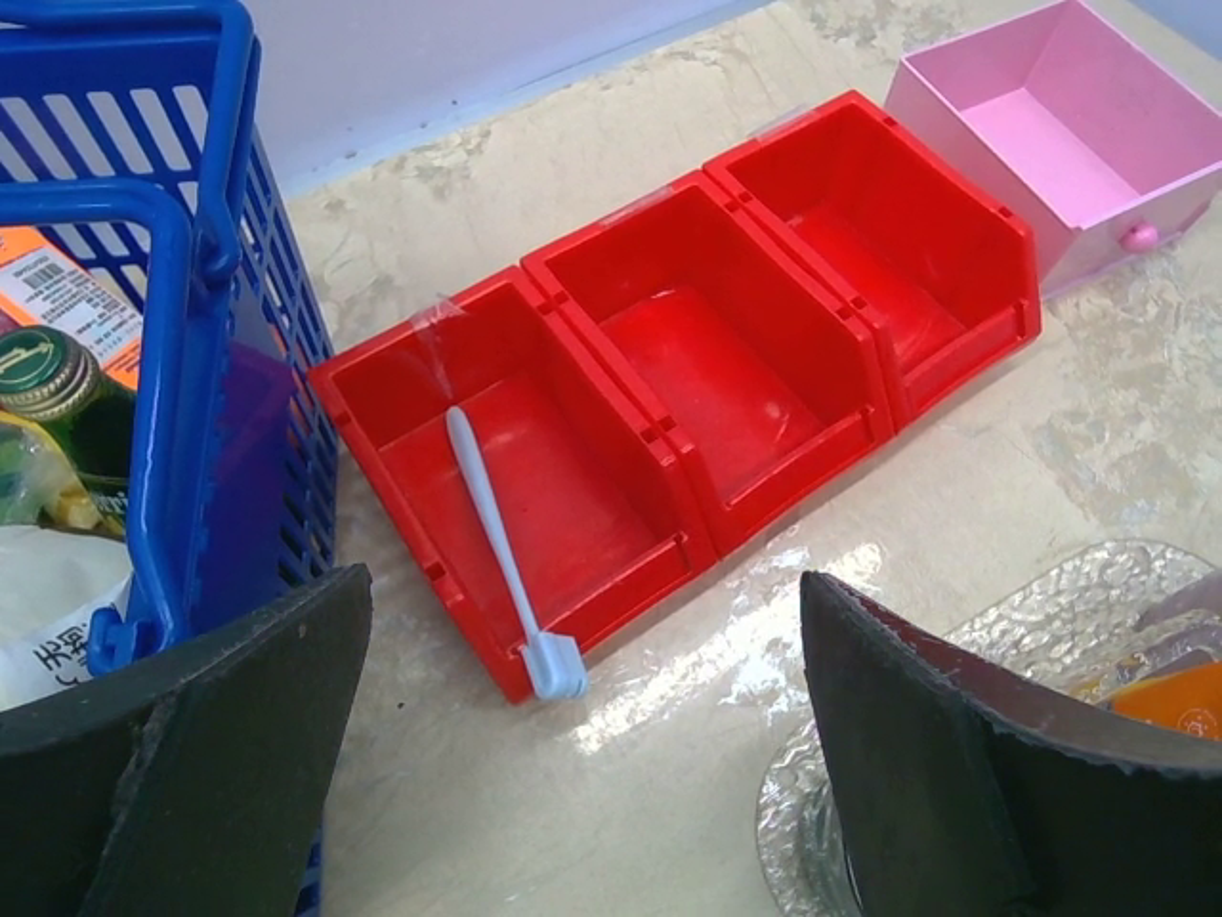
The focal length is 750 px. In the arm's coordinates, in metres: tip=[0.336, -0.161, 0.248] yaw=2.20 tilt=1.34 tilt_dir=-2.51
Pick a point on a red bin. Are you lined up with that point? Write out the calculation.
Red bin: pixel (764, 287)
Spot straight below the gripper: (610, 750)
Error right in the picture: about 0.085 m
Error up in the picture: about 0.230 m
Picture right, in the arm's axes = (cos(yaw), sin(yaw)) = (cos(2.20), sin(2.20)) = (-0.589, 0.808)
Picture up, in the arm's axes = (-sin(yaw), cos(yaw)) = (-0.808, -0.589)
Move = error right * picture right + error up * picture up = 0.085 * (-0.589, 0.808) + 0.230 * (-0.808, -0.589) = (-0.236, -0.067) m
Goal = tip + move = (0.336, -0.161) + (-0.236, -0.067) = (0.100, -0.228) m
Length of the move = sqrt((-0.236)^2 + (-0.067)^2) = 0.245 m
Lined up (within 0.02 m)? 0.245 >= 0.02, so no
